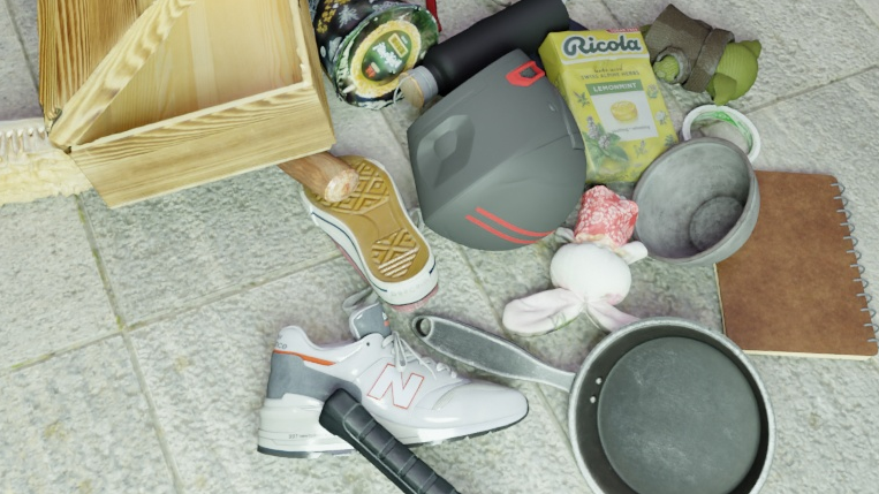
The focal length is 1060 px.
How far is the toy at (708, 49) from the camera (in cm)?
125.8
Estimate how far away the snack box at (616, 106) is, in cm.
118.0
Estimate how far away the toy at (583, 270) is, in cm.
105.7
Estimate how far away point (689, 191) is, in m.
1.073
